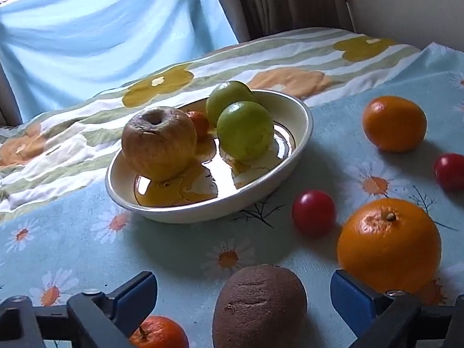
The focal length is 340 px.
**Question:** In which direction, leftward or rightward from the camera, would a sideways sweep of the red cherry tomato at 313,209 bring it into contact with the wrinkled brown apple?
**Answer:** leftward

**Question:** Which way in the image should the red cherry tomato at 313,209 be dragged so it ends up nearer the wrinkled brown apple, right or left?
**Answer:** left

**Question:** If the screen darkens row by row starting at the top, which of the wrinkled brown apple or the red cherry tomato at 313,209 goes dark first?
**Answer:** the wrinkled brown apple

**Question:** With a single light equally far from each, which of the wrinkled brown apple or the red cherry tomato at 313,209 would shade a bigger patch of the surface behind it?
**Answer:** the wrinkled brown apple

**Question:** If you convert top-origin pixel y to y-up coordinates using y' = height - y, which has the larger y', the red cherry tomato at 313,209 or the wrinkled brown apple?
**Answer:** the wrinkled brown apple

